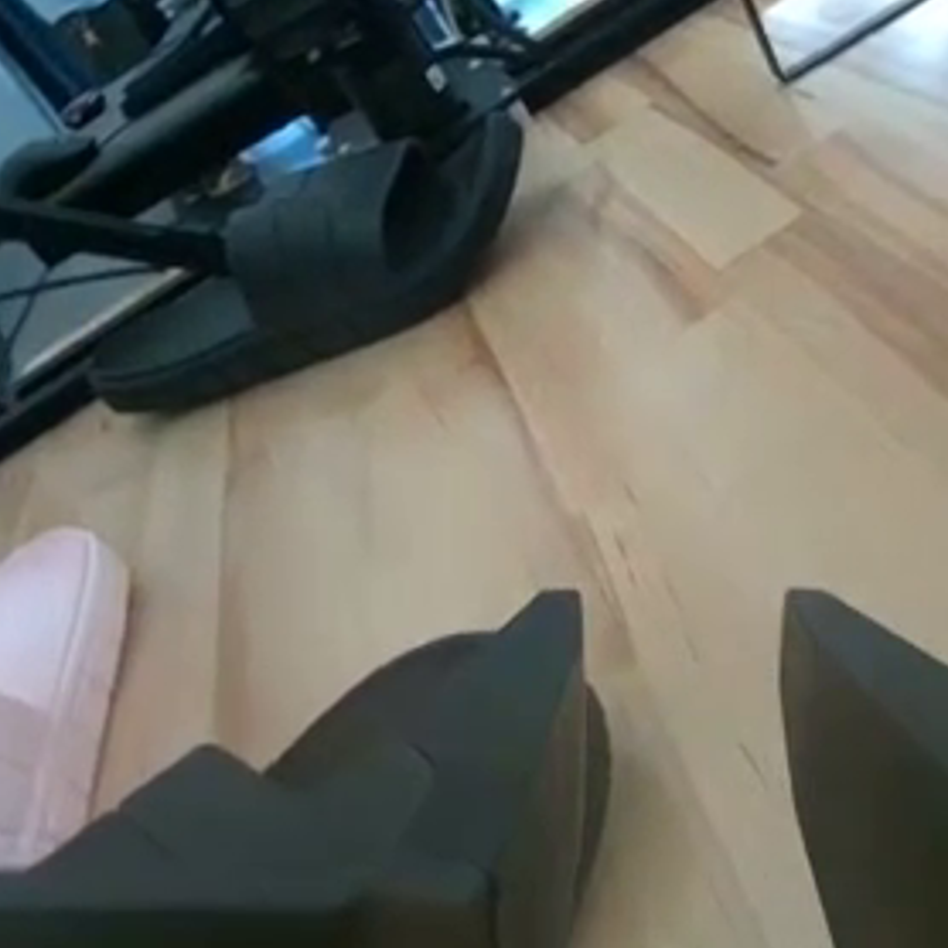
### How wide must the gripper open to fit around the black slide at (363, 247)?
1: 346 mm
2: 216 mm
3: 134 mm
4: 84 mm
4

